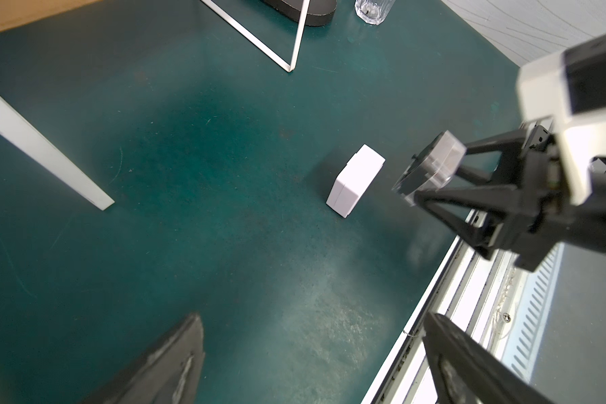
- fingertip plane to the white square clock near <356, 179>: 0.154 meters
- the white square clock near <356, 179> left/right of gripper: Right
